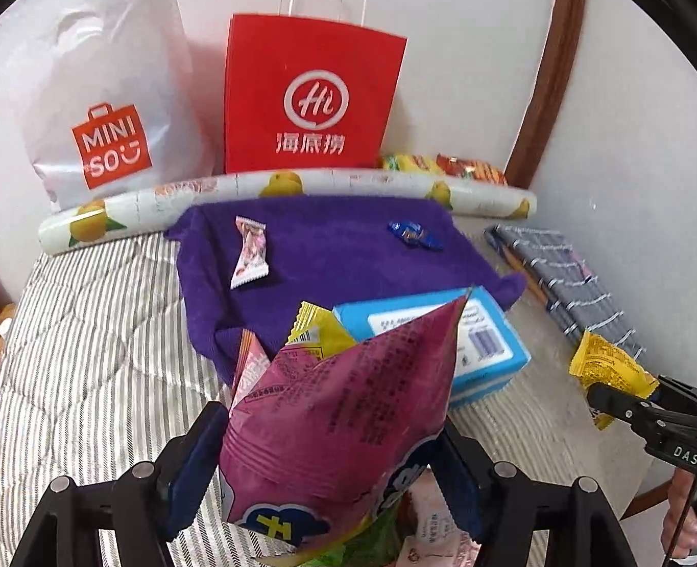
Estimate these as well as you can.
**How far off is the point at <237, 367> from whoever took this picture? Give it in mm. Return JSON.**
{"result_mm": 196}

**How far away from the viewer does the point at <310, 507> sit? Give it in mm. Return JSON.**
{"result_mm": 71}

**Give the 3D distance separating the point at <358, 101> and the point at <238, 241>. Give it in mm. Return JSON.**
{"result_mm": 249}

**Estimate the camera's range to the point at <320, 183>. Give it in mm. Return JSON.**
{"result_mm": 394}

